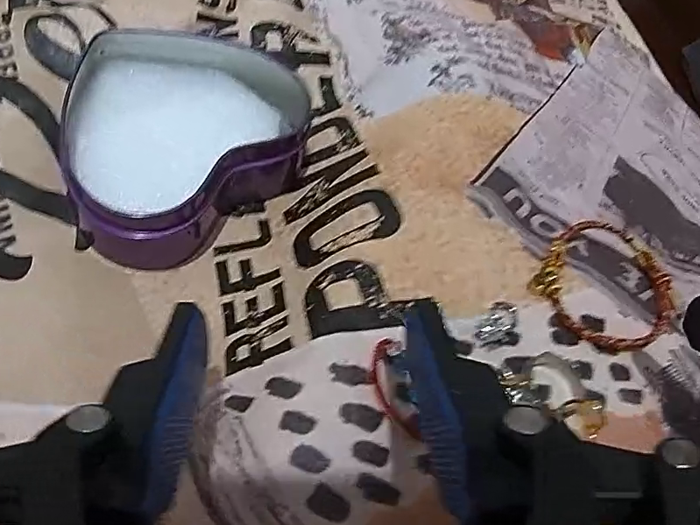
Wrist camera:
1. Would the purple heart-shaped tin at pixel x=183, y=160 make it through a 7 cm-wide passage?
no
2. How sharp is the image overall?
Somewhat soft and slightly blurry.
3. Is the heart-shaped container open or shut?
The heart-shaped container is open.
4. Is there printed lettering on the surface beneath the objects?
Yes, there is.
